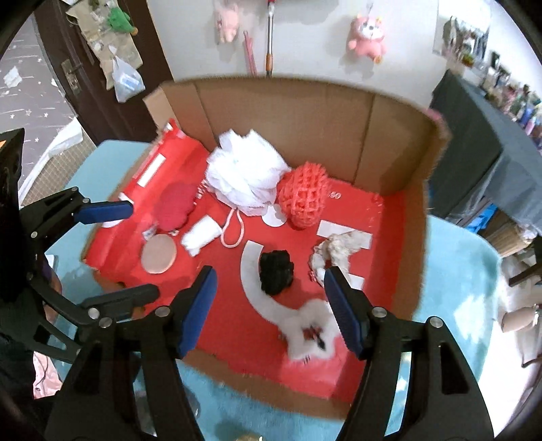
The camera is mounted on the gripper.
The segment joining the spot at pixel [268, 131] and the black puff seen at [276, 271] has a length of 17 cm.
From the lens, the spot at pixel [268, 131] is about 24 cm away.
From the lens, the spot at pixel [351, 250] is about 19 cm away.
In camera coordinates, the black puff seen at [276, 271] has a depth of 19 cm.
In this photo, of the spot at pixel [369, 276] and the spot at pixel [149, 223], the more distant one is the spot at pixel [149, 223].
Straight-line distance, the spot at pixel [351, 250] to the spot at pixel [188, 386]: 23 cm.
